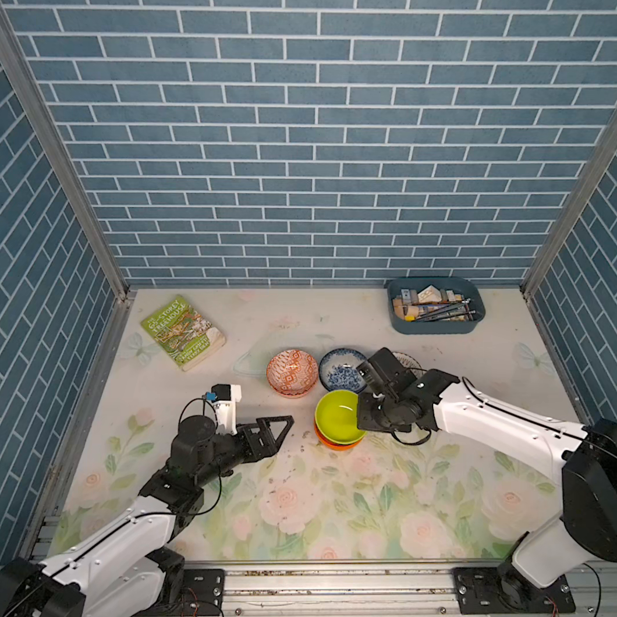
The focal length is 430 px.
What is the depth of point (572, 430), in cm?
48.8
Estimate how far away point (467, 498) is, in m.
0.863
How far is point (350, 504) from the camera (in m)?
0.853
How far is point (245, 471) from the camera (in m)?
0.895
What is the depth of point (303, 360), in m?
1.000
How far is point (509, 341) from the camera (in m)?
1.123
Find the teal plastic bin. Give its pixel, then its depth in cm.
(415, 305), 114.8 cm
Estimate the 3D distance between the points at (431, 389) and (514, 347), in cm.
60.5
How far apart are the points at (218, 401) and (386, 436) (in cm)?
39.8
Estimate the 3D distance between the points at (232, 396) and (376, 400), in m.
0.261
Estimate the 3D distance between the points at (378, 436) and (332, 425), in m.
0.112
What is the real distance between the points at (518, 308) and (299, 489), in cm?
80.7
